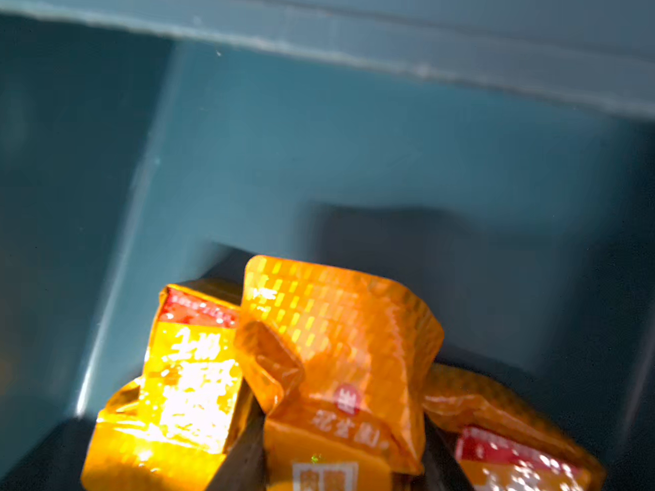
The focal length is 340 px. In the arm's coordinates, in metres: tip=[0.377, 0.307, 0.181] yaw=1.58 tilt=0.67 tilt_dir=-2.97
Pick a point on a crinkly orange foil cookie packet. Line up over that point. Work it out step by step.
Crinkly orange foil cookie packet: pixel (330, 357)
Where the gripper would land: (337, 445)
Gap right in the image ≈ 0.000 m
Gap up in the image ≈ 0.024 m
Image right, in the arm's axes = (cos(yaw), sin(yaw)) = (cos(1.58), sin(1.58)) = (-0.009, 1.000)
Image up, in the arm's axes = (-sin(yaw), cos(yaw)) = (-1.000, -0.009)
Move = gap right × image right + gap up × image up = 0.000 × (-0.009, 1.000) + 0.024 × (-1.000, -0.009) = (-0.024, 0.000) m
New position = tip + move = (0.377, 0.307) + (-0.024, 0.000) = (0.353, 0.307) m
Distance to move = √((-0.024)² + 0.000²) = 0.024 m
Lined up to begin with (within 0.02 m)? 0.024 ≥ 0.02, so no
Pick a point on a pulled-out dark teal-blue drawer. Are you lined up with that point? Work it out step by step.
Pulled-out dark teal-blue drawer: pixel (16, 221)
Where the gripper would land: (337, 445)
Gap right in the image ≈ -0.090 m
Gap up in the image ≈ 0.058 m
Image right, in the arm's axes = (cos(yaw), sin(yaw)) = (cos(1.58), sin(1.58)) = (-0.009, 1.000)
Image up, in the arm's axes = (-sin(yaw), cos(yaw)) = (-1.000, -0.009)
Move = gap right × image right + gap up × image up = -0.090 × (-0.009, 1.000) + 0.058 × (-1.000, -0.009) = (-0.057, -0.091) m
New position = tip + move = (0.377, 0.307) + (-0.057, -0.091) = (0.320, 0.216) m
Distance to move = √((-0.057)² + (-0.091)²) = 0.107 m
Lined up (within 0.02 m)? 0.107 ≥ 0.02, so no
